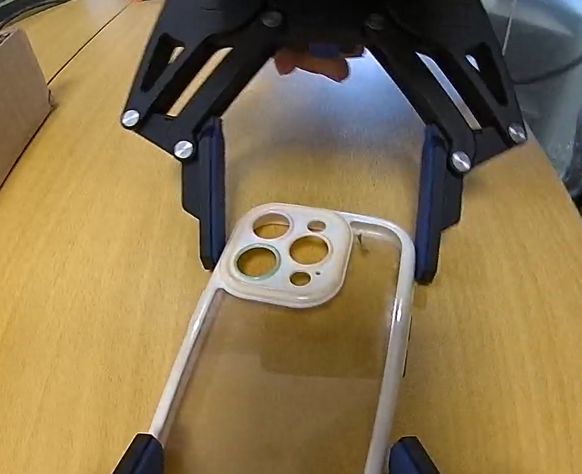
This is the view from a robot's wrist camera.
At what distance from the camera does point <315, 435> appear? Somewhere near 4.9 in.
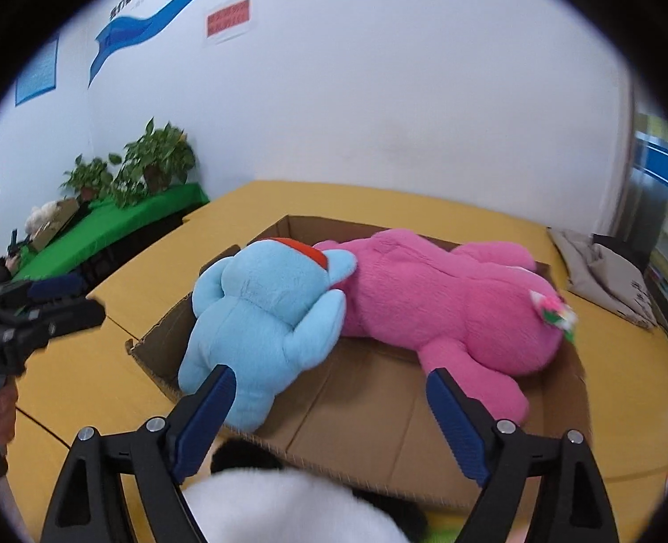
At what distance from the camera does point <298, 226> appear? Somewhere near 18.4 in.
